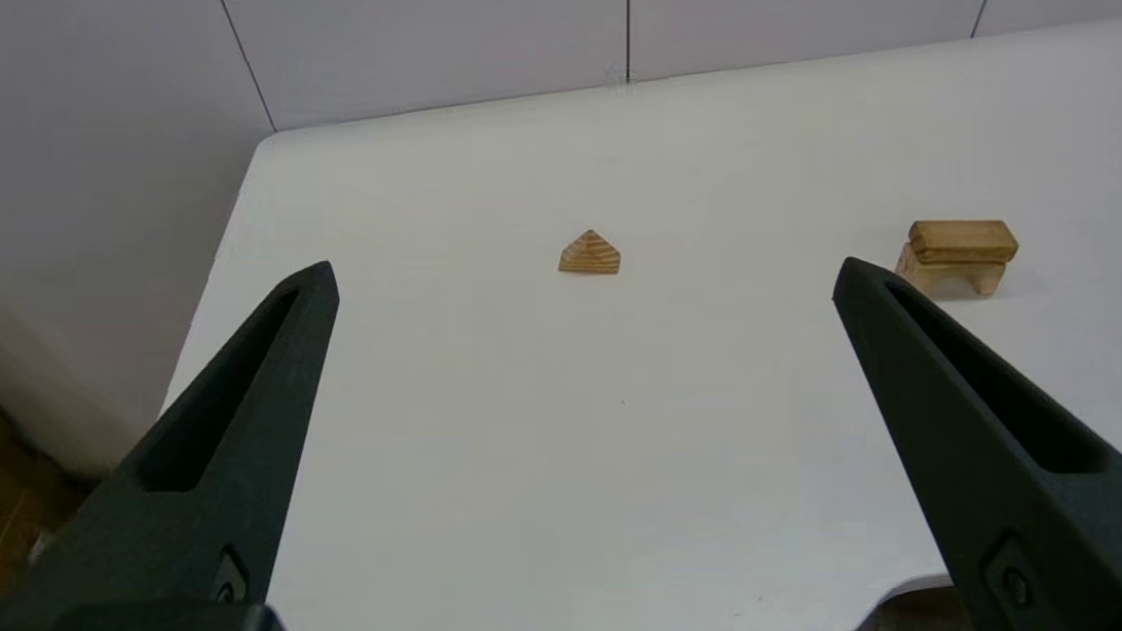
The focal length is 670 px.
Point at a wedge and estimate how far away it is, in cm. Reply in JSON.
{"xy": [590, 253], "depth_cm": 52.4}
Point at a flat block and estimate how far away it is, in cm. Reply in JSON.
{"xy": [965, 240], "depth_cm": 45.4}
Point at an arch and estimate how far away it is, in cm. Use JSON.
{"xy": [949, 281], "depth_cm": 49.1}
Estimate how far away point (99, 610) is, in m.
0.059
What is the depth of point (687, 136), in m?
0.656
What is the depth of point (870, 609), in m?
0.337
